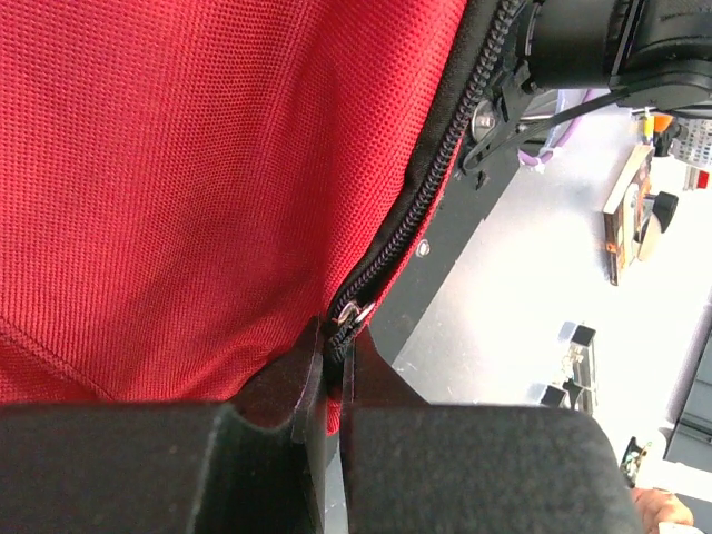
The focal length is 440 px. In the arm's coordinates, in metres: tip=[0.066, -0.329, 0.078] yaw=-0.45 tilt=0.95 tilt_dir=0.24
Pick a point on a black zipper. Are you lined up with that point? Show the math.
Black zipper: at (347, 314)
Where the gripper would land, going straight down: (288, 305)
Gap right in the picture ≈ -0.014 m (as if seen from straight overhead; perspective puts the point's pixel right of the landing spot)
Gap up in the picture ≈ 0.015 m (as if seen from straight overhead; perspective puts the point's pixel below the landing spot)
Picture right, in the arm's axes = (cos(yaw), sin(yaw)) = (cos(-0.45), sin(-0.45)) = (0.900, -0.435)
Picture up, in the arm's axes = (-sin(yaw), cos(yaw)) = (0.435, 0.900)
Move = gap right × picture right + gap up × picture up = -0.014 × (0.900, -0.435) + 0.015 × (0.435, 0.900) = (-0.006, 0.020) m
Goal = tip + move = (0.066, -0.329) + (-0.006, 0.020) = (0.060, -0.309) m
Distance to move = √((-0.006)² + 0.020²) = 0.021 m
Lined up (within 0.02 m)? 0.021 ≥ 0.02, so no
